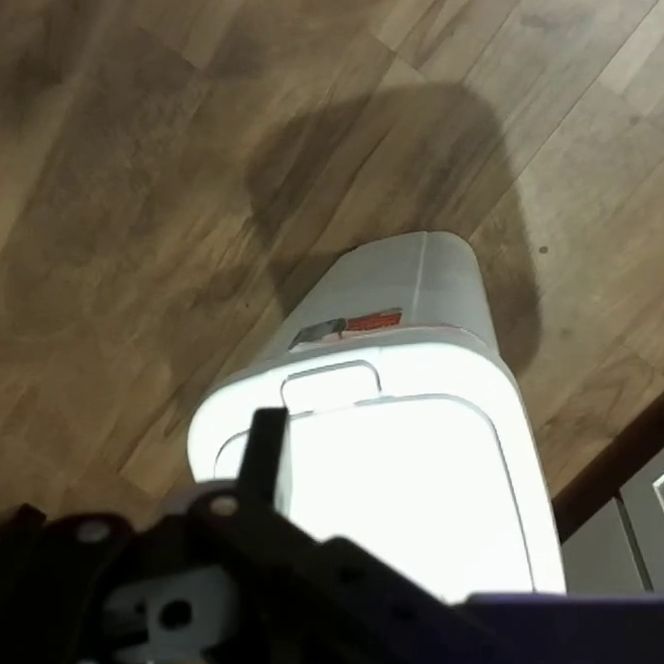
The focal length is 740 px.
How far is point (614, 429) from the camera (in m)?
1.246
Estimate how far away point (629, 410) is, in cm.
123.0
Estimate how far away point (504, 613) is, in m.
0.094
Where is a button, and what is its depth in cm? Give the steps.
Pixel: (330, 386)
Edge pixels: (281, 399), (377, 377)
Size in the image = sqrt((377 - 281)^2 + (399 - 377)^2) = 98 px
True size ≈ 8.7 cm
Distance = focal length * true size / size in the image = 740 * 8.7 / 98 = 65.7 cm
